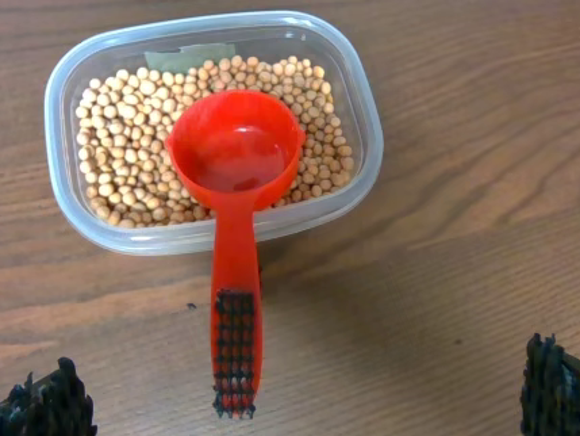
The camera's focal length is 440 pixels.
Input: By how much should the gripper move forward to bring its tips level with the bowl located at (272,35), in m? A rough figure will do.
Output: Still 0.19 metres.
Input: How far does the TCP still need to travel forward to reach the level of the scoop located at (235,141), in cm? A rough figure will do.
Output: Approximately 17 centimetres.
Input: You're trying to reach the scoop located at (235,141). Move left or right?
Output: From what I can see, left.
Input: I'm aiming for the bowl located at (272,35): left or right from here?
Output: Confirmed: left.
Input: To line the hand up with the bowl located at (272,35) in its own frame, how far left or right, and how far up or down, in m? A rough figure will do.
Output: To line the gripper up with the bowl located at (272,35) in its own frame, it should move 0.01 metres to the left and 0.07 metres up.
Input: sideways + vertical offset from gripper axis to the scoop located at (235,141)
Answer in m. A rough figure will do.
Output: It's 0.03 metres to the left and 0.02 metres up in the gripper's frame.
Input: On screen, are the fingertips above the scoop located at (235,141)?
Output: No.
